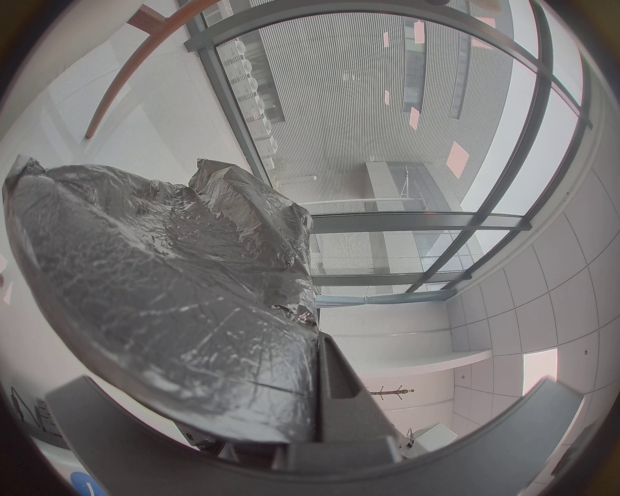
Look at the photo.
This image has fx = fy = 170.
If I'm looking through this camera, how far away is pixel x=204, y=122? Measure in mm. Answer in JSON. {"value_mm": 522}
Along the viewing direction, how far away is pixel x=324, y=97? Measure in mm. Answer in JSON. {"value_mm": 705}
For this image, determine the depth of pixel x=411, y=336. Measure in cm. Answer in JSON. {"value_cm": 295.8}
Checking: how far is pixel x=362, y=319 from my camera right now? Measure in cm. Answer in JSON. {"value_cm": 326.8}
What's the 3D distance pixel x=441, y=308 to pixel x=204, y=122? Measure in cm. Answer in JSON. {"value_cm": 476.1}
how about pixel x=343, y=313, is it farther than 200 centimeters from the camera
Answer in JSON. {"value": true}
